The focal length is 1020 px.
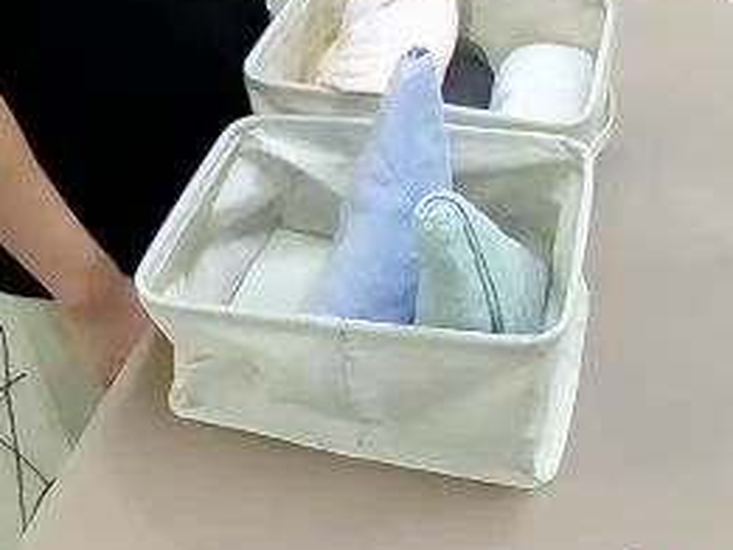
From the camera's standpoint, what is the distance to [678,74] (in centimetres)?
103.7

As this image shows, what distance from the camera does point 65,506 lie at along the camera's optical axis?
65.9 centimetres

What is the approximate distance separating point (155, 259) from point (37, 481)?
121.3 centimetres

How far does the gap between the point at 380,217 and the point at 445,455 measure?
16.3 centimetres

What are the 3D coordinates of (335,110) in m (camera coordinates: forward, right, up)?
(0.777, -0.023, 0.127)

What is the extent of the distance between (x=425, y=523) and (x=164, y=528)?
0.564 feet

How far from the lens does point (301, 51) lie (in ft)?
2.986

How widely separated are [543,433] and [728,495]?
145 mm

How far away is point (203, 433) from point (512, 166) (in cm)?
29.8

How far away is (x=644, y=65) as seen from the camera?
105.0 centimetres

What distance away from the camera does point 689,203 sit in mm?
883

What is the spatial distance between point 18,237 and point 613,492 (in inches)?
18.85

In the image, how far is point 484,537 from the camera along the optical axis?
641mm

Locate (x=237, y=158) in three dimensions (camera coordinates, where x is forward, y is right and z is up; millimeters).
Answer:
(785, -100, 91)

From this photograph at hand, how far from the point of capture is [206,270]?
0.774 m

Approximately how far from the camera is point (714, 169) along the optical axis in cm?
91.6

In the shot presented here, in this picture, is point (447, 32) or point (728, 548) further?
point (447, 32)

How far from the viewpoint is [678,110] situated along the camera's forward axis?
38.91 inches

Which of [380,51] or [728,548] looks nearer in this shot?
[728,548]

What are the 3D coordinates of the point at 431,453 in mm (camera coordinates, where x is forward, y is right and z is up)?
(663, 43, -117)
